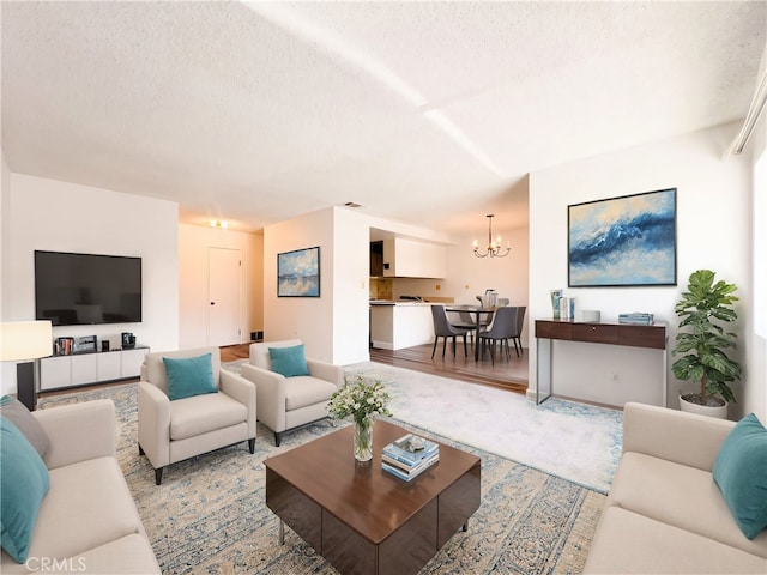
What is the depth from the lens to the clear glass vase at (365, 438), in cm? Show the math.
Opposite edges: (364, 420), (363, 462)
Actual size across the view ~ 21.9 cm
Apparent size = sqrt((364 - 363)**2 + (462 - 420)**2) = 42 px
Focal length ~ 340 px
Distance = focal length * actual size / apparent size = 340 * 21.9 / 42 = 177.3 cm
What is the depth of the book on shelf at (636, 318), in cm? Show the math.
Opposite edges: (618, 317), (653, 319)
Actual size across the view ~ 33.3 cm
Apparent size = sqrt((653 - 618)**2 + (319 - 317)**2) = 35 px
Distance = focal length * actual size / apparent size = 340 * 33.3 / 35 = 323.5 cm
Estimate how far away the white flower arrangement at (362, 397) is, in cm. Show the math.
Opposite edges: (329, 400), (390, 400)
Actual size across the view ~ 30.5 cm
Apparent size = 390 - 329 = 61 px
Distance = focal length * actual size / apparent size = 340 * 30.5 / 61 = 170.0 cm
